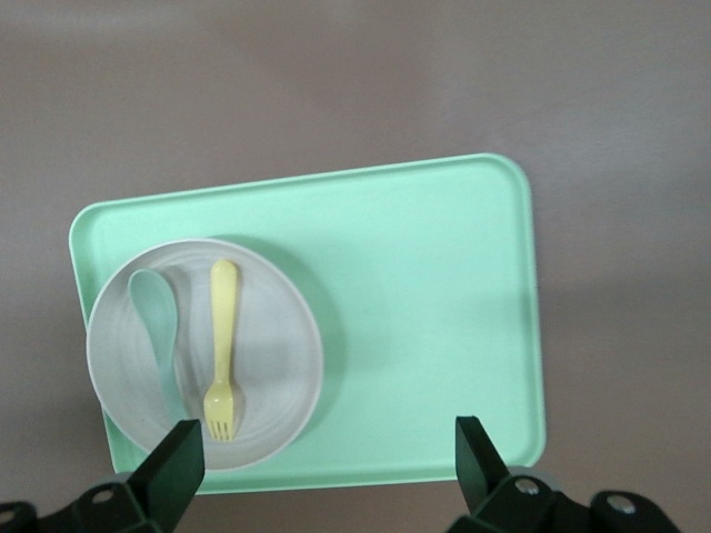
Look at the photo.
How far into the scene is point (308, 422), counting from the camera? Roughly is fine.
Around 37 cm
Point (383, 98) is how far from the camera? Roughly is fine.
Around 34 cm
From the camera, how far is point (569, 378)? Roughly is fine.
Around 35 cm
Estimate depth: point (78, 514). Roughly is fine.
Around 10 cm
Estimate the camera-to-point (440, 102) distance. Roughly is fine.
Around 33 cm
